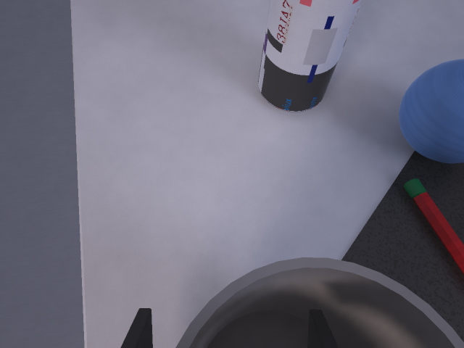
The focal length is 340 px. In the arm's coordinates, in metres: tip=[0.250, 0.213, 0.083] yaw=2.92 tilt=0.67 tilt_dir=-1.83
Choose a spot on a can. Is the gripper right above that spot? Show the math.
Can: pixel (303, 50)
Going straight down, the gripper lands at: (225, 344)
Offset right in the picture ~ 0.043 m
Offset up in the picture ~ 0.158 m
Picture right, in the arm's axes = (cos(yaw), sin(yaw)) = (cos(2.92), sin(2.92)) = (-0.976, 0.220)
Picture up, in the arm's axes = (-sin(yaw), cos(yaw)) = (-0.220, -0.976)
Move = offset right * picture right + offset up * picture up = 0.043 * (-0.976, 0.220) + 0.158 * (-0.220, -0.976) = (-0.077, -0.145) m
Goal = tip + move = (0.250, 0.213) + (-0.077, -0.145) = (0.173, 0.068) m
Distance to move = sqrt((-0.077)**2 + (-0.145)**2) = 0.164 m
Lined up (within 0.02 m)? 0.164 >= 0.02, so no
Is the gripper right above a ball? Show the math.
Ball: pixel (436, 113)
Going straight down, the gripper lands at: (225, 344)
Offset right in the picture ~ 0.122 m
Offset up in the picture ~ 0.122 m
Picture right, in the arm's axes = (cos(yaw), sin(yaw)) = (cos(2.92), sin(2.92)) = (-0.976, 0.220)
Picture up, in the arm's axes = (-sin(yaw), cos(yaw)) = (-0.220, -0.976)
Move = offset right * picture right + offset up * picture up = 0.122 * (-0.976, 0.220) + 0.122 * (-0.220, -0.976) = (-0.146, -0.092) m
Goal = tip + move = (0.250, 0.213) + (-0.146, -0.092) = (0.104, 0.121) m
Distance to move = sqrt((-0.146)**2 + (-0.092)**2) = 0.173 m
Lined up (within 0.02 m)? 0.173 >= 0.02, so no
